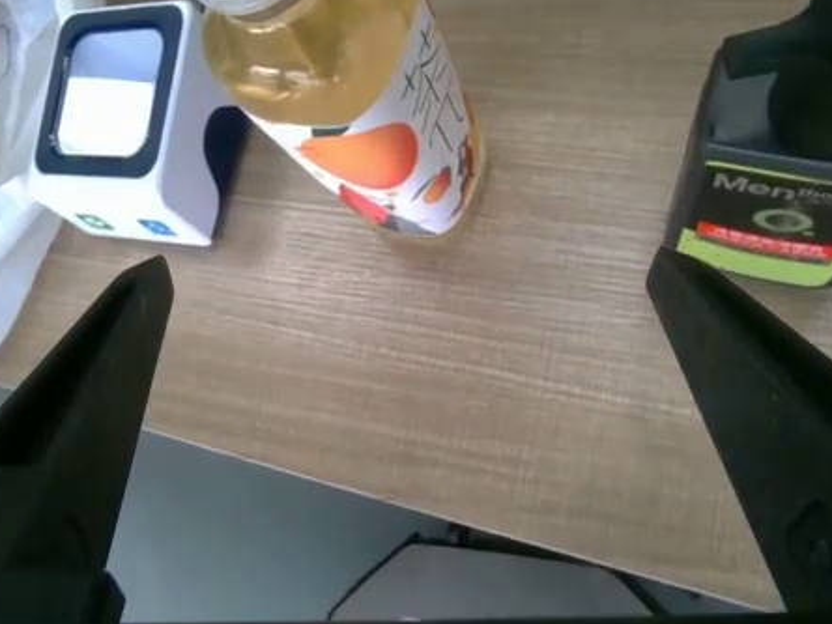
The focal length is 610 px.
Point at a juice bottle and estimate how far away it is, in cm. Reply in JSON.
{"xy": [361, 83], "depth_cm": 17.5}
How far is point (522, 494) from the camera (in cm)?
25.5
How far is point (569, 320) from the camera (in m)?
0.266
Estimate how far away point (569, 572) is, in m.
0.664
